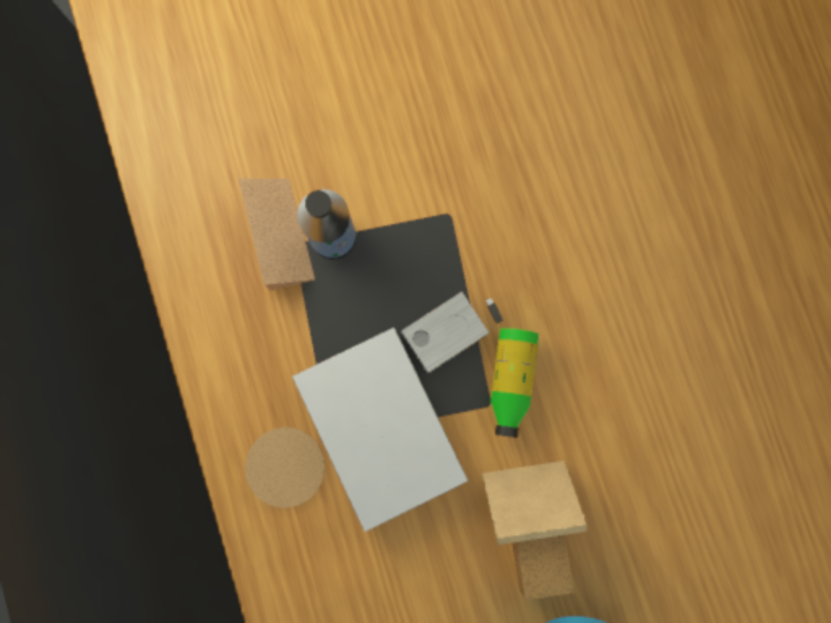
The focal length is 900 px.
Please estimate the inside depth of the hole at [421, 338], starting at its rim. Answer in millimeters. 20
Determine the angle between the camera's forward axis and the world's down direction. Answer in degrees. 7
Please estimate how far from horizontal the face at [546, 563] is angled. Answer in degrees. 0
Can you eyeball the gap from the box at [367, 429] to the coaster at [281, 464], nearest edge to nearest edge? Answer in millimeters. 11
